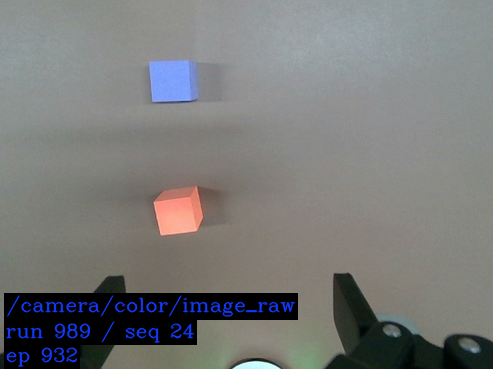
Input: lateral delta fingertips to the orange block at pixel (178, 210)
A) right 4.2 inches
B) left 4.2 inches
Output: B)
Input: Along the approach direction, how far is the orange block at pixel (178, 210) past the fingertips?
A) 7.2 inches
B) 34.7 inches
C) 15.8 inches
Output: C)
